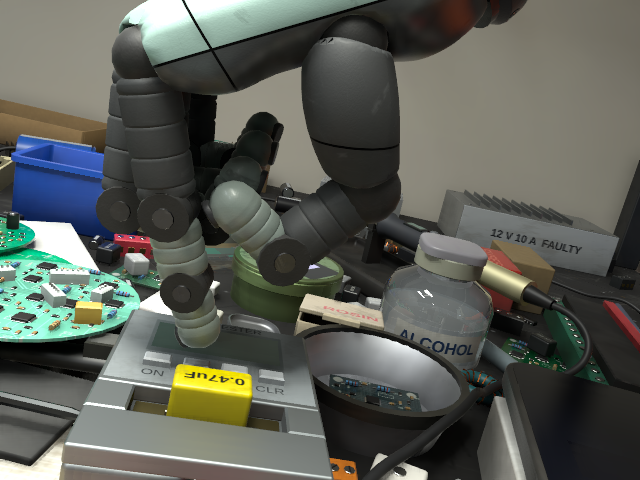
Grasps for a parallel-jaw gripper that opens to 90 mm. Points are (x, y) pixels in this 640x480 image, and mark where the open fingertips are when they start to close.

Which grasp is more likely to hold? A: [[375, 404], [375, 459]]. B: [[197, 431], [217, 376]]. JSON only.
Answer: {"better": "B", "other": "misses"}

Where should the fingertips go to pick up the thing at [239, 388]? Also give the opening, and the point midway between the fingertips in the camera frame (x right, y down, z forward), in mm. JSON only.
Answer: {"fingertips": [[207, 358], [211, 458]], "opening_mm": 56, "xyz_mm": [-34, 49, 184]}

